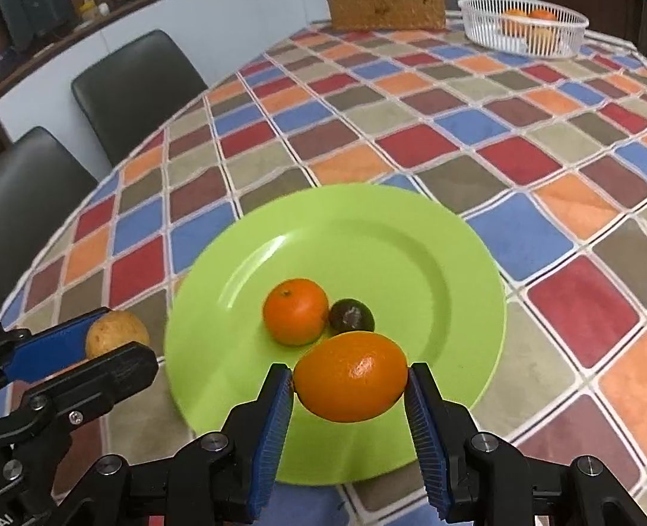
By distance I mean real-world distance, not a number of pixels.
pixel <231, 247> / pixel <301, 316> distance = 10.2 centimetres
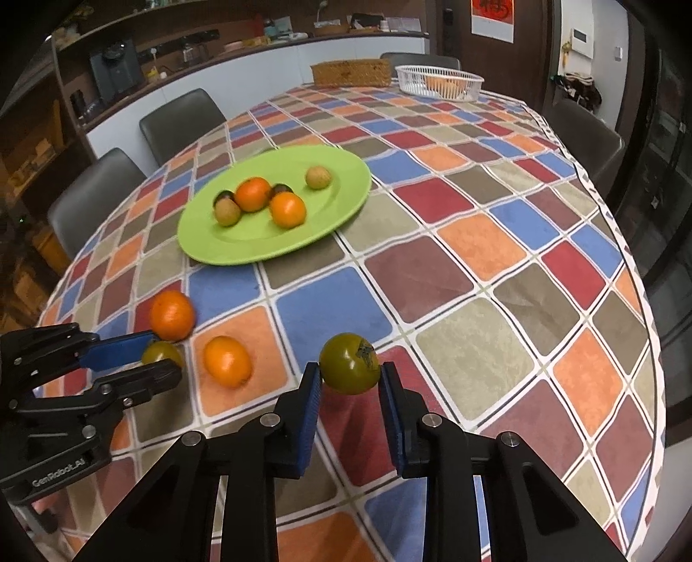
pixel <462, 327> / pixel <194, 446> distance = 16.8 centimetres
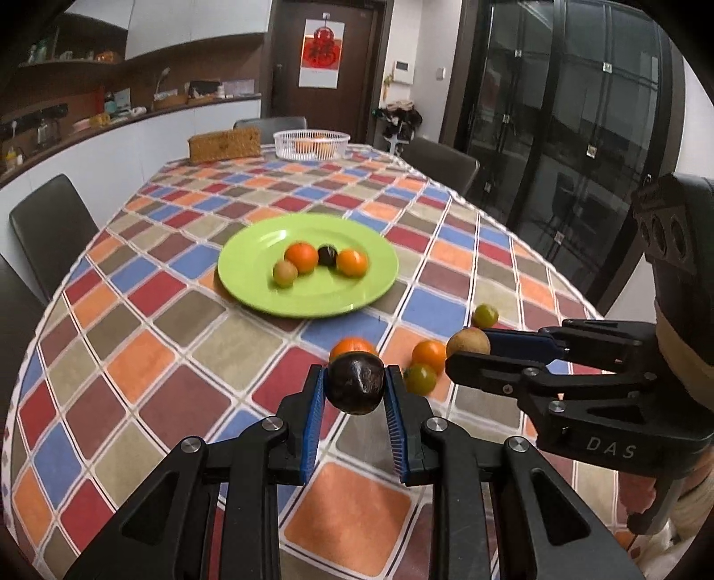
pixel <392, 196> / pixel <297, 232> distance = 28.7 centimetres
